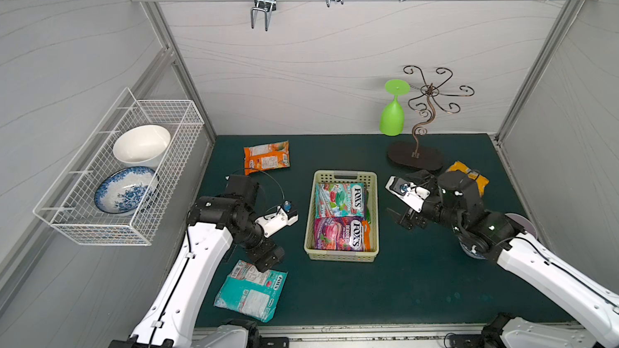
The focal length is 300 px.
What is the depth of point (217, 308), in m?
0.805
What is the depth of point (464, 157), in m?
1.193
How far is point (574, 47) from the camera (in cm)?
89.9
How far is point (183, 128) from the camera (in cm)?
72.8
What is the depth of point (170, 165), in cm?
67.2
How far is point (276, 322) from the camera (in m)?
0.800
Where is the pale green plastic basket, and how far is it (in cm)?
(342, 215), 94.1 cm
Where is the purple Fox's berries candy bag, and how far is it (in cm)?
(341, 233), 90.7 cm
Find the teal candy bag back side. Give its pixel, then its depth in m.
(253, 290), 0.831 m
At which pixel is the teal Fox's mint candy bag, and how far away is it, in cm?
(333, 200), 96.9 cm
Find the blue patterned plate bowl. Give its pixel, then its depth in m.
(125, 190), 0.664 m
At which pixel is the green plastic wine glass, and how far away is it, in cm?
(391, 121), 97.7 cm
